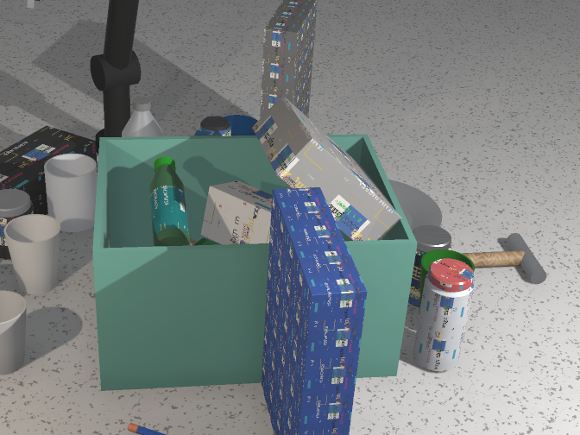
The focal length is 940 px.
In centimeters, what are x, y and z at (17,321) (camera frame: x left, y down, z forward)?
(35.1, 13.4, 121.3)

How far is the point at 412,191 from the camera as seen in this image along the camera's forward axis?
1.700 m

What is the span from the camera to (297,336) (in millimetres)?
1012

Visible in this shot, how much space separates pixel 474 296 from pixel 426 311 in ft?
0.742

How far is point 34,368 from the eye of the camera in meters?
1.267

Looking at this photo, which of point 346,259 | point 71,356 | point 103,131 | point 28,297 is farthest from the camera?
point 103,131

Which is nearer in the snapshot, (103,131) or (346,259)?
(346,259)

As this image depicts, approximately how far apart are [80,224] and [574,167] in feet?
3.156

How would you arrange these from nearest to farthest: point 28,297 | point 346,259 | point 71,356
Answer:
point 346,259 < point 71,356 < point 28,297

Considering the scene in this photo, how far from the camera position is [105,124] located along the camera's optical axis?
175.8 cm

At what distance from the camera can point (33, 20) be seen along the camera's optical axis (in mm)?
2360

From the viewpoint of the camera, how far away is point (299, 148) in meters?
1.176

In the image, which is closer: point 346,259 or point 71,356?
point 346,259

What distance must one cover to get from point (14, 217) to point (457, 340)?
688mm

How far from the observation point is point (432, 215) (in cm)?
163.7

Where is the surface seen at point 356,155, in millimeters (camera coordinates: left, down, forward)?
(-101, -94, 1441)

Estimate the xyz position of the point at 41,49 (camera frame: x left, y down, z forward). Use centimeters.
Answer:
(58.1, -39.3, 220.3)

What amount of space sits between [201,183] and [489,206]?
1.868 feet

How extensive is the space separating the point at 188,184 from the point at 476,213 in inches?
21.75

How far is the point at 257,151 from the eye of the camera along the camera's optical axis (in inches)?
55.64

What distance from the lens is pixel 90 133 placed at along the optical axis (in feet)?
6.096

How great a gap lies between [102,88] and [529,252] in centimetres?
80.0
